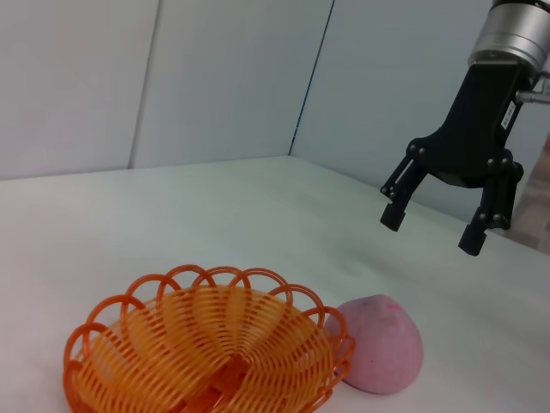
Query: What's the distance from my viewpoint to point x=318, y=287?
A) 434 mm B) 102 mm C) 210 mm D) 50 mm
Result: A) 434 mm
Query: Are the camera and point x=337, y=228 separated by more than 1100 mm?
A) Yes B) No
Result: B) No
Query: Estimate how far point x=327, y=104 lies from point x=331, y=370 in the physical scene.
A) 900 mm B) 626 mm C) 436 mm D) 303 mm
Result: B) 626 mm
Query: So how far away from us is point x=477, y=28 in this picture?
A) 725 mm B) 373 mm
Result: A) 725 mm
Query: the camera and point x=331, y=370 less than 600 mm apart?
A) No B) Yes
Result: B) Yes
